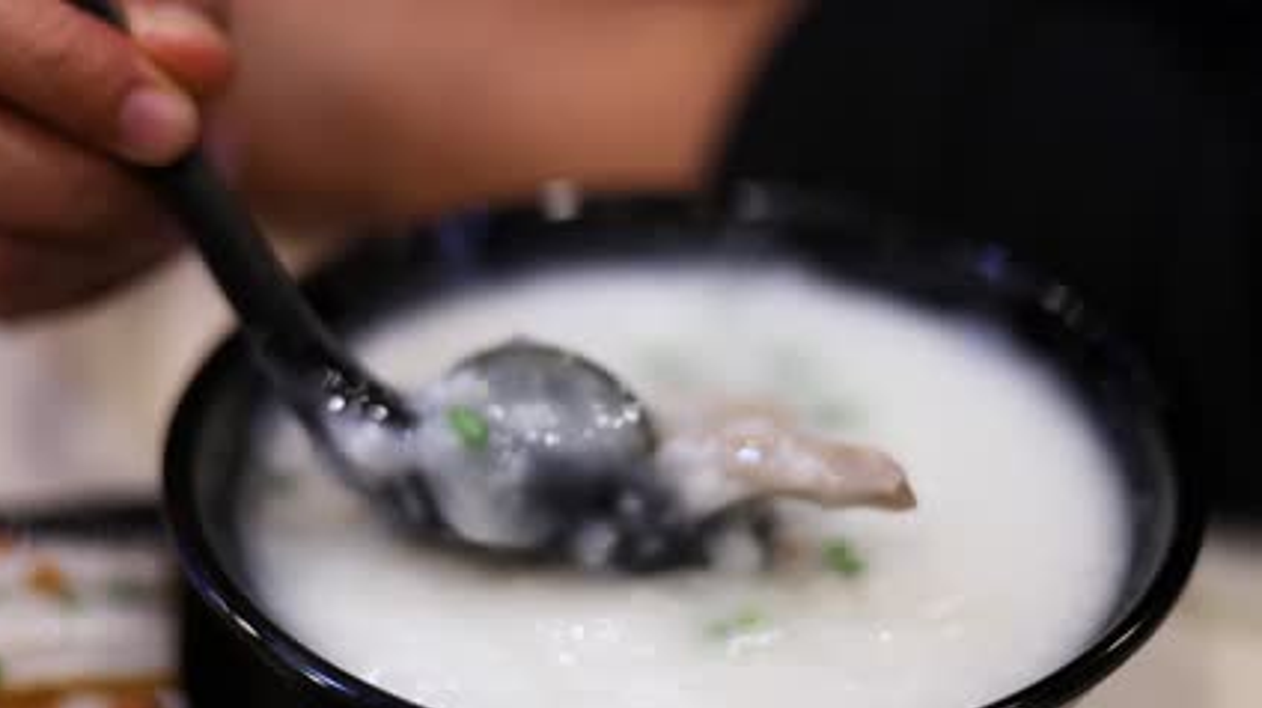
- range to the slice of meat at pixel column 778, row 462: 373 mm
